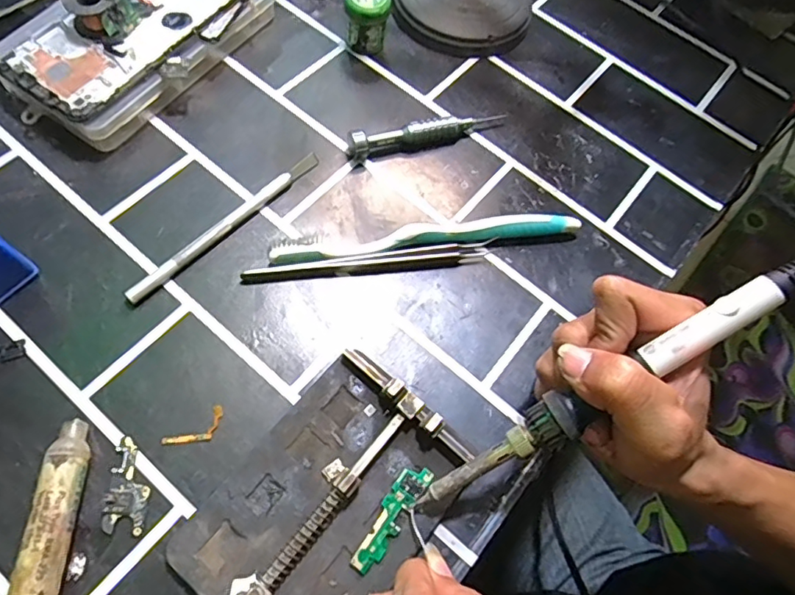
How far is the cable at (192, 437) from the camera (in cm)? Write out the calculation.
Opposite edges: (162, 445), (222, 408)
Real size parallel to the image plane ≈ 3.5 cm
Apparent size = √((222 - 162)² + (445 - 408)²) = 70 px
Focal length ≈ 560 px
Depth = focal length × real size / apparent size = 560 × 3.5 / 70 = 28.0 cm
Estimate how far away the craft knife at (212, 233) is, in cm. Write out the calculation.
Opposite edges: (126, 303), (316, 158)
Real size parallel to the image plane ≈ 14.0 cm
Apparent size = √((316 - 126)² + (303 - 158)²) = 239 px
Depth = focal length × real size / apparent size = 560 × 14.0 / 239 = 32.8 cm
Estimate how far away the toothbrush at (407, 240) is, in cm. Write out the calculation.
Opposite edges: (269, 252), (580, 220)
Real size parallel to the image plane ≈ 18.6 cm
Apparent size = √((580 - 269)² + (252 - 220)²) = 313 px
Depth = focal length × real size / apparent size = 560 × 18.6 / 313 = 33.3 cm
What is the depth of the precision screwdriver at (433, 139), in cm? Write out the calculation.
Opposite edges: (345, 150), (502, 124)
Real size parallel to the image plane ≈ 10.5 cm
Apparent size = √((502 - 345)² + (150 - 124)²) = 159 px
Depth = focal length × real size / apparent size = 560 × 10.5 / 159 = 37.0 cm
